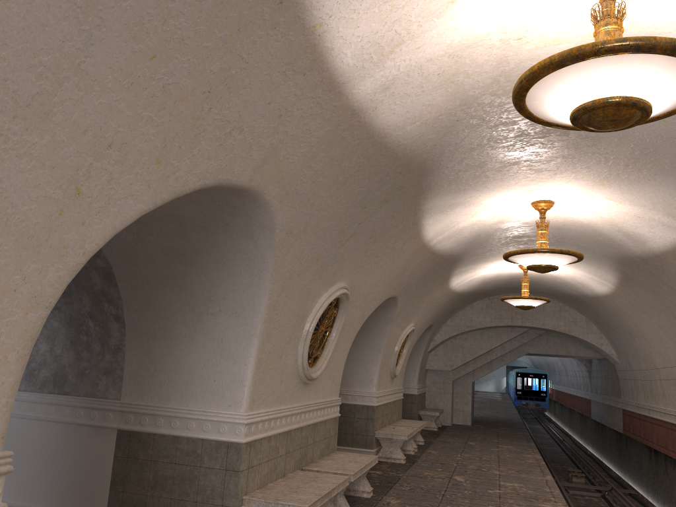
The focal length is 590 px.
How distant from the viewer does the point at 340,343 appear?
7.95m

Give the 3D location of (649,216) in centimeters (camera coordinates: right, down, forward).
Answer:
(386, -45, 727)

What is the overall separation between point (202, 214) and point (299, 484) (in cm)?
297

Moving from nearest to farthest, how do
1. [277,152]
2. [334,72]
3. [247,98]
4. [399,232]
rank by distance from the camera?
[247,98]
[334,72]
[277,152]
[399,232]

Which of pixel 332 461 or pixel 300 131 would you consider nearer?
pixel 300 131

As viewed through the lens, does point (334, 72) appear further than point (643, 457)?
No

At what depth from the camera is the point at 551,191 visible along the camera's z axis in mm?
7343

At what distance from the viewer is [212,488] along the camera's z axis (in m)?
5.17

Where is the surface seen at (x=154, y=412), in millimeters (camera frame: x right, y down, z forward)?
(-1708, 1475, 5437)

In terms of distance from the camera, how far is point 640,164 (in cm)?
595

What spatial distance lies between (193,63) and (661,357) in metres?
12.0

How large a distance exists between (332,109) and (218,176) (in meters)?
0.94

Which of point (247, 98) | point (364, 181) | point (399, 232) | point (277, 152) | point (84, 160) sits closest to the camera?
point (84, 160)

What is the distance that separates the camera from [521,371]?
124 ft

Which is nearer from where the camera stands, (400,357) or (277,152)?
(277,152)

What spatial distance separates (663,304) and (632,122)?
8135 mm

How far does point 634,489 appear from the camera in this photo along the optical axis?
15.0m

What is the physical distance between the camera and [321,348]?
7.35m

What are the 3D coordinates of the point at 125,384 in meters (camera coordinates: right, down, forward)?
(-2.03, 1.25, 5.59)

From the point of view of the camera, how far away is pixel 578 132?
18.1ft

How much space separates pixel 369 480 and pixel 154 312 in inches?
193

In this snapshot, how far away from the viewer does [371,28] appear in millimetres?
3408

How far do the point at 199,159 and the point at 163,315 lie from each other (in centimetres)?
258
